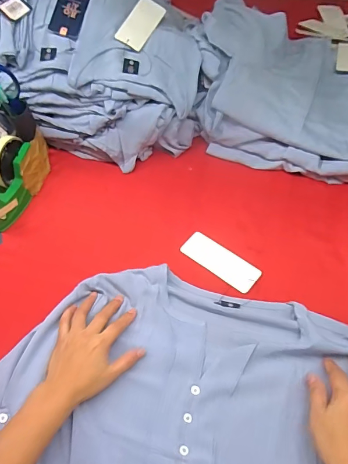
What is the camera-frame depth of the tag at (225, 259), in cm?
55.7
